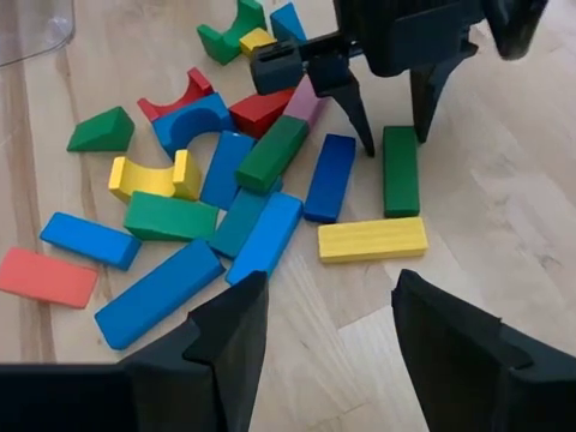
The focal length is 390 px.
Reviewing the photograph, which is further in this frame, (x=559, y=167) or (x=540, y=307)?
(x=559, y=167)

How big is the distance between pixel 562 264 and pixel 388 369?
13.4cm

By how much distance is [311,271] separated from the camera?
10.73 inches

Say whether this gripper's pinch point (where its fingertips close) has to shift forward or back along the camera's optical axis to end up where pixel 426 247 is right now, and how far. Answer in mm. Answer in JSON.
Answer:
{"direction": "forward", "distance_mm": 145}

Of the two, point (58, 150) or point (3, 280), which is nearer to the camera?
point (3, 280)

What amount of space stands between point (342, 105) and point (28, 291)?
25.0 centimetres

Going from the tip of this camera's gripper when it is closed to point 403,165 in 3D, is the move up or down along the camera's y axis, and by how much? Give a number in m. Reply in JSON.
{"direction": "up", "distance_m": 0.056}

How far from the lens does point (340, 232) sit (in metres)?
0.27

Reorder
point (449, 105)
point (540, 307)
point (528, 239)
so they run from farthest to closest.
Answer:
point (449, 105) → point (528, 239) → point (540, 307)

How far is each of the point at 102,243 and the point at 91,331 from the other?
0.208 feet

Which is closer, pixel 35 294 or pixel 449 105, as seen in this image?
pixel 35 294

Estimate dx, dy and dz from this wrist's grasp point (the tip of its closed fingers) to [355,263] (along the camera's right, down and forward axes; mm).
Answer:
(34, 14, 162)

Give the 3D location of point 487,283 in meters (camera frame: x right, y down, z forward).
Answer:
(0.131, 0.045, 0.250)

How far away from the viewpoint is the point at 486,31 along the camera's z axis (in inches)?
13.70

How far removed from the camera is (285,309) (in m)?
0.26

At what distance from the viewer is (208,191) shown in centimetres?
31.0

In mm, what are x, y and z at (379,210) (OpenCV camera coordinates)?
(68, -4, 285)

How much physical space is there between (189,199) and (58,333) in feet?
0.43

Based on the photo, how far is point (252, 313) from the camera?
0.264ft

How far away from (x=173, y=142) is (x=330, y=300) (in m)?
0.18

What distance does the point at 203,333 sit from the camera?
68 mm

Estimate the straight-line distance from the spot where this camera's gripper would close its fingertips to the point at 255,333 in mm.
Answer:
33

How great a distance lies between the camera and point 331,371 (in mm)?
242

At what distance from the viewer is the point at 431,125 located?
0.31 meters

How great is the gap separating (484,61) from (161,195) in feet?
0.97

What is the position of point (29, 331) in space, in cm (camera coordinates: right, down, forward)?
(-18.7, 8.4, 28.4)

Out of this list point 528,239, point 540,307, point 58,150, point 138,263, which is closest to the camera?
point 540,307
